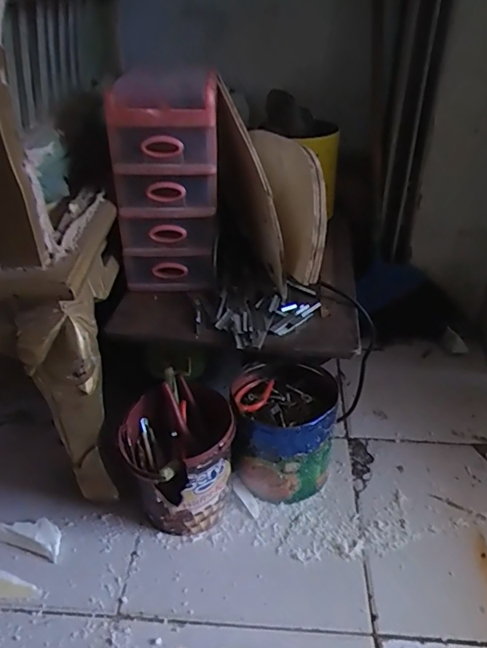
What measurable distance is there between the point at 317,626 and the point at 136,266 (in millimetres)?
504

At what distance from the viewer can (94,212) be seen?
0.602m

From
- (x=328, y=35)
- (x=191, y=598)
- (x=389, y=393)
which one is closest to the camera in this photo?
(x=191, y=598)

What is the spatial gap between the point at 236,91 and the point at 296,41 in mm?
177

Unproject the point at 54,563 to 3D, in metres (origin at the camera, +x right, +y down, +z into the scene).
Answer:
(-0.239, 0.304, 0.633)

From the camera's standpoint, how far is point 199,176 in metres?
0.638

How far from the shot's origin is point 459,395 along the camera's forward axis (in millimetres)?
888

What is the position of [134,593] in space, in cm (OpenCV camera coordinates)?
(-13.3, 32.7, 60.7)

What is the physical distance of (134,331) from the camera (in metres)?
0.647

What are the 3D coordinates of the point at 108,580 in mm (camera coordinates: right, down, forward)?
(-167, 317, 617)

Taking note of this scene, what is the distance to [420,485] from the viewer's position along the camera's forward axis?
73.0 centimetres

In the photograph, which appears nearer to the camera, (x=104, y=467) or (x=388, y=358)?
(x=104, y=467)

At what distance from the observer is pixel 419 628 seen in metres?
0.574

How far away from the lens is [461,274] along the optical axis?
996 mm

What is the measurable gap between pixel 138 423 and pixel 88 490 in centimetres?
11.6

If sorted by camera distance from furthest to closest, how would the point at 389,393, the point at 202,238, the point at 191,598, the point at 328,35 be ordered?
the point at 328,35
the point at 389,393
the point at 202,238
the point at 191,598

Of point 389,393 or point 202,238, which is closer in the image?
point 202,238

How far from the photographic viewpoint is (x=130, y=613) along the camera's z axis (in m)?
0.589

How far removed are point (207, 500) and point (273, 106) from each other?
28.50 inches

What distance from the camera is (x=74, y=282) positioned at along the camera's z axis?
1.626 ft

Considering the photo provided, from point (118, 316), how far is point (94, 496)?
249mm

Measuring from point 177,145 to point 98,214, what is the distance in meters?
0.128

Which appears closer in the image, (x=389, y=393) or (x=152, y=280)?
(x=152, y=280)
